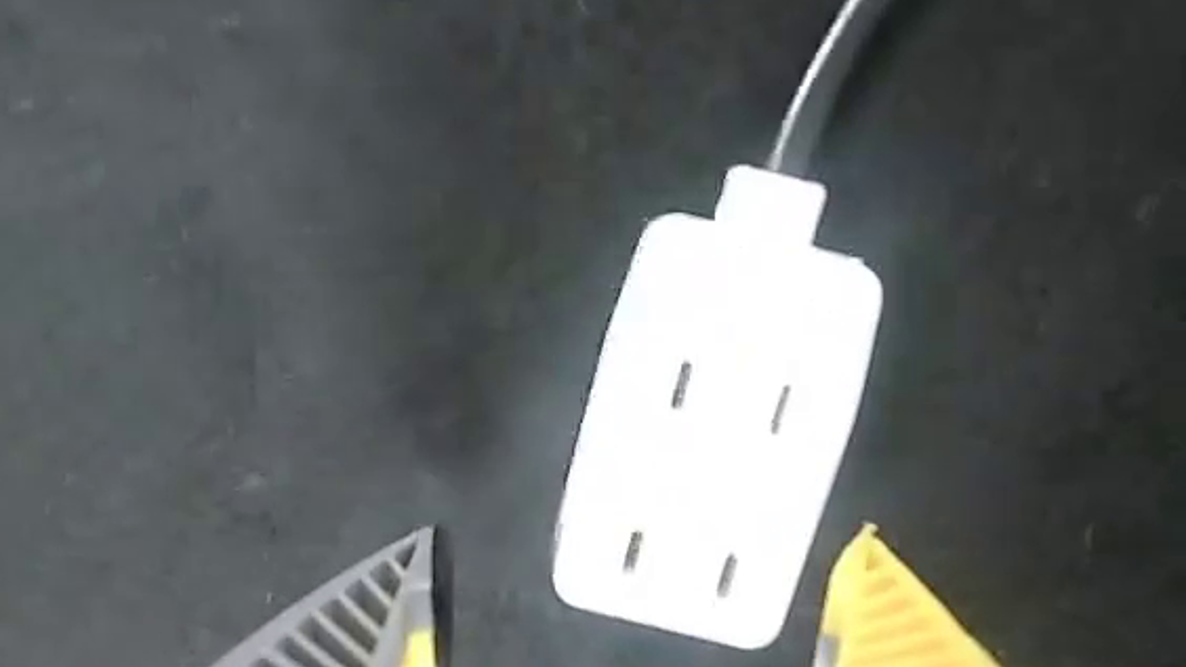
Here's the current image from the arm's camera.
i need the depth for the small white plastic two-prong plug 11.2 cm
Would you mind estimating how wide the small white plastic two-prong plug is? 3.0 cm
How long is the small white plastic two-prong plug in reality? 5.6 cm
